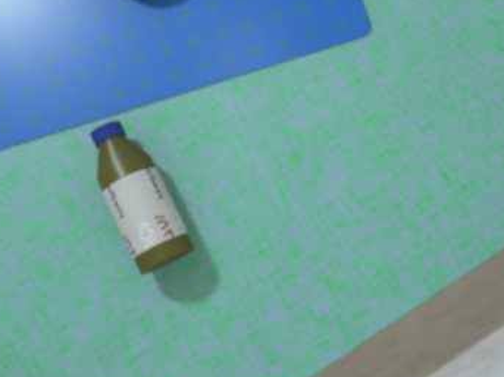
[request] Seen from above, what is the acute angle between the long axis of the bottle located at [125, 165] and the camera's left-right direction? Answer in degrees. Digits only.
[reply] 64
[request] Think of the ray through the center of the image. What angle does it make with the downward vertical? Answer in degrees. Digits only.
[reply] 8
